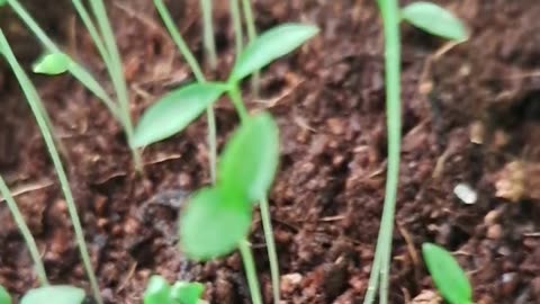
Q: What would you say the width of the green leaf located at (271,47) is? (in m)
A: About 0.004 m.
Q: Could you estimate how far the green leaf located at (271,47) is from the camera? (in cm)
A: About 20.3 cm.
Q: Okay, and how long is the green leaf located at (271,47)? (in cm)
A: About 1.5 cm.
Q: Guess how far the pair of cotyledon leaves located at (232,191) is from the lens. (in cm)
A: About 17.2 cm.
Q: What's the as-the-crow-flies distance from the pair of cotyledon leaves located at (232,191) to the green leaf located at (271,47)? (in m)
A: About 0.037 m.
